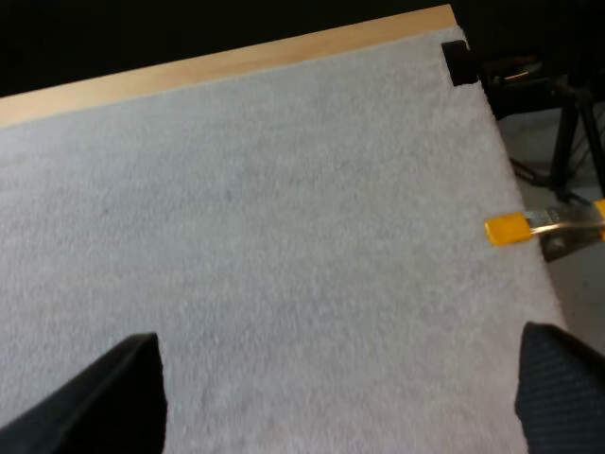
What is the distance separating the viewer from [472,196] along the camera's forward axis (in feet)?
1.699

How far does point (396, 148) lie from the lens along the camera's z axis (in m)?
0.563

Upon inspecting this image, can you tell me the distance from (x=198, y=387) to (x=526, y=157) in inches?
43.37

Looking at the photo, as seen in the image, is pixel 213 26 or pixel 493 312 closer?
pixel 493 312

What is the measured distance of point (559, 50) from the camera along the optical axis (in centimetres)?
96.8

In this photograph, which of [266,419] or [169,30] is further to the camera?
[169,30]

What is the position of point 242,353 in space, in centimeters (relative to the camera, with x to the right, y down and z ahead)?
(-5.5, 9.7, 47.8)

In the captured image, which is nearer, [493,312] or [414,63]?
[493,312]

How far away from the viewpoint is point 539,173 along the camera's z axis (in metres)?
1.310

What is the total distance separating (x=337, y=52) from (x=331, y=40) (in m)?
0.024

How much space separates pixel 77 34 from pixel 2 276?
53.6 cm

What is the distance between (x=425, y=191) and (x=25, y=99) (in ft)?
1.663

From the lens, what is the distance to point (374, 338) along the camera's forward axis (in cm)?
46.2

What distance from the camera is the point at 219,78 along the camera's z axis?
66.8 cm

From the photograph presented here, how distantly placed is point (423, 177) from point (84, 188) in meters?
0.353

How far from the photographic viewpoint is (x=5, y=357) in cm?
52.7

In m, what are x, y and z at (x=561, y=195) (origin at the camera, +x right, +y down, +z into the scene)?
(0.549, -0.089, 1.266)

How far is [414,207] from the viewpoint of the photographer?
0.522 m

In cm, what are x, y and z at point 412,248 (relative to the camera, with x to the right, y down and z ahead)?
(9.0, 1.1, 50.0)

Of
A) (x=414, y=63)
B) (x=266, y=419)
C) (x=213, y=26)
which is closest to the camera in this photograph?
(x=266, y=419)

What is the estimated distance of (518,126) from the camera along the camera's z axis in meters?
1.395

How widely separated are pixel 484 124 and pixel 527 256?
15.1 centimetres

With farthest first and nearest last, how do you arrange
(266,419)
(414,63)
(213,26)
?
(213,26), (414,63), (266,419)
